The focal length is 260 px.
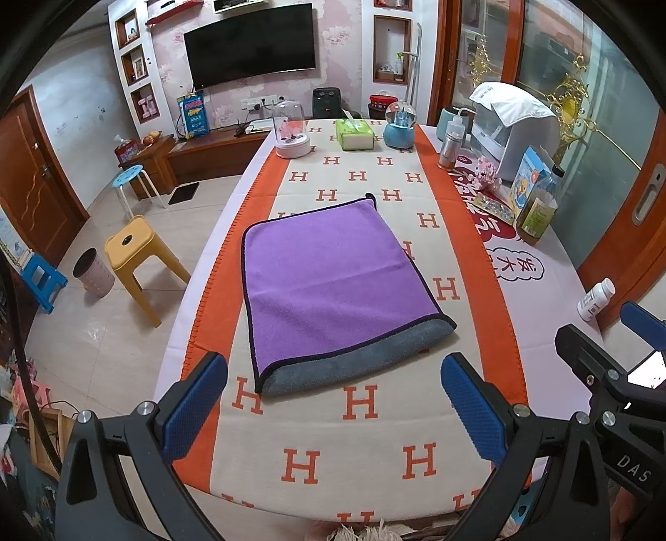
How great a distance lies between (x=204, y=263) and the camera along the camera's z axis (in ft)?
1.49

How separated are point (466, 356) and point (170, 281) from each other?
1.61 meters

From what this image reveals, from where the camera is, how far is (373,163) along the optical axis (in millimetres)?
651

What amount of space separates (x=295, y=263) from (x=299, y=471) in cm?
32.8

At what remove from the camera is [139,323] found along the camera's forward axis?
121.7 centimetres

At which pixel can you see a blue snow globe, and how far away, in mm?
(400, 127), 659 mm

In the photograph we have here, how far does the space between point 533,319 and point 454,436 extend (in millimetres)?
266

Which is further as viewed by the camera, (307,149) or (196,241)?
(196,241)

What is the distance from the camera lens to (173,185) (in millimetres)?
2003

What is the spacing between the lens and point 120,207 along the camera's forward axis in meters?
2.01

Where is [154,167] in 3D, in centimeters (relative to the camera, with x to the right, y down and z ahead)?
(-160.1, -103.2, 173.6)

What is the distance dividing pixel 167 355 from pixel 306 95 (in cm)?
223.2

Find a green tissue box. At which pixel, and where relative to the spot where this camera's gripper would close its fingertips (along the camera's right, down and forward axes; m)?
(355, 134), offset (0.069, -0.465, 0.527)

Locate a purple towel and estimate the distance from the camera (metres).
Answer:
[333, 275], 0.424 metres

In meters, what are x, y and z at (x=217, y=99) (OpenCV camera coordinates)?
(-1.045, -1.672, 1.726)

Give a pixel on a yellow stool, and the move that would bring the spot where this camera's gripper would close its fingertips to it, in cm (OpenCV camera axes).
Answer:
(137, 258), offset (-91.9, -14.6, 82.8)

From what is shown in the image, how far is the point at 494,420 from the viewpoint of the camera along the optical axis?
0.06 meters

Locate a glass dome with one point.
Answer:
[291,133]

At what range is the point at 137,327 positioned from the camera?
3.945 feet

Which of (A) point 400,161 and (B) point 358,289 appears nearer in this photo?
(B) point 358,289

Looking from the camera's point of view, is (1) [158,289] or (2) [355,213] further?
(1) [158,289]

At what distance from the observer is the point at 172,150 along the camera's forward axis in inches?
71.18
